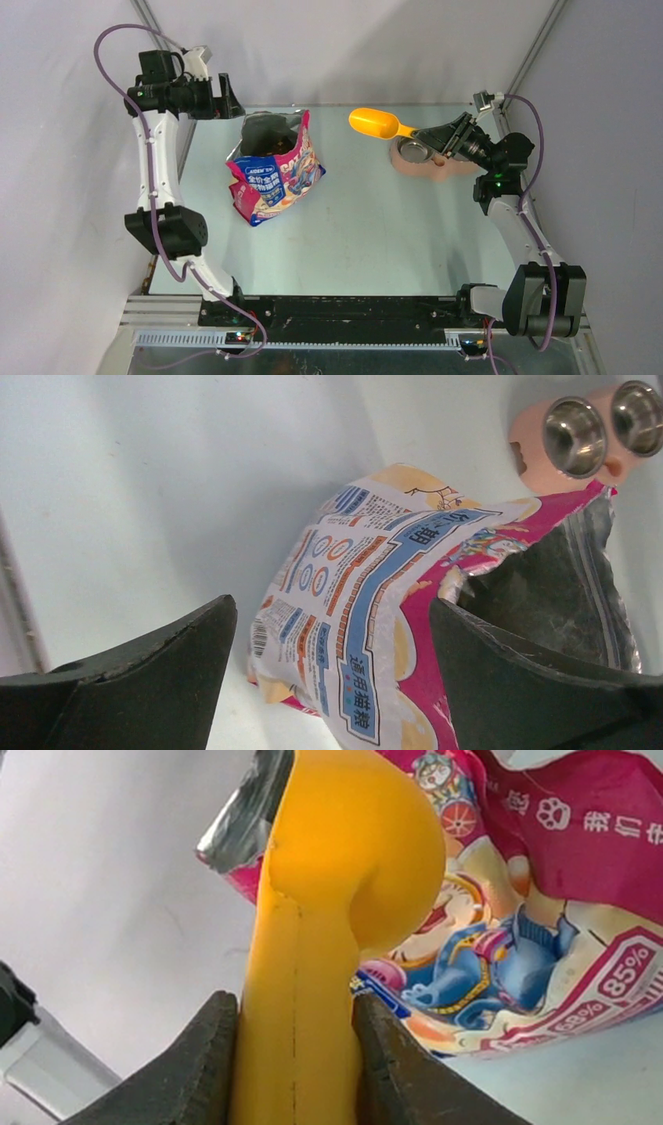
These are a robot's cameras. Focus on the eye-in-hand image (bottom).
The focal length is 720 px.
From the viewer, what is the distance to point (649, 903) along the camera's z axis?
456 mm

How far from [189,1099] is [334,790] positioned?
0.347ft

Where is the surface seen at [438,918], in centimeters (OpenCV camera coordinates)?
(6.6, -1.2, 44.7)

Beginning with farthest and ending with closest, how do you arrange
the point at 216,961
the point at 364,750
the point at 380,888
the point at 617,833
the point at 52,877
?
the point at 216,961
the point at 52,877
the point at 617,833
the point at 364,750
the point at 380,888

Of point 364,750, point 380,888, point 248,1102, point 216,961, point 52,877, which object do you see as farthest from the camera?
point 216,961

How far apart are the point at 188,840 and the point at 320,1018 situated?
78.6 cm

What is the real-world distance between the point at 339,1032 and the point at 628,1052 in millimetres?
463

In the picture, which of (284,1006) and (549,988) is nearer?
(284,1006)

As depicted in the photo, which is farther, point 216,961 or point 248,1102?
point 216,961

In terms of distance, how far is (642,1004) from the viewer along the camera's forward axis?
485 millimetres

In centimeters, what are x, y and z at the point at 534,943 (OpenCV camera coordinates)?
(12.5, 0.3, 44.9)

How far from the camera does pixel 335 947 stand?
0.142 m

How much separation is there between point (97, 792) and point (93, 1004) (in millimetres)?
276

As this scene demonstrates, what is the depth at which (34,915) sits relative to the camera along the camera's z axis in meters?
0.859

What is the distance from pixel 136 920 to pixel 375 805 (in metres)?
0.763

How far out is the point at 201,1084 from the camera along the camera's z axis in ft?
0.309

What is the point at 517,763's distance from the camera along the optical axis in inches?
34.76

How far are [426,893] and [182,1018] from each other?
0.819 metres

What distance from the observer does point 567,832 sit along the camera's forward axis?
46.8 centimetres

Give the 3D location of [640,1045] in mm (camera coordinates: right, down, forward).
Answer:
(220, 77, 520)

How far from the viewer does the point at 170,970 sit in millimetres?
928

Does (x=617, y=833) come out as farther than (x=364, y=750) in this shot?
Yes

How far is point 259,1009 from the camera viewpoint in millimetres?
124
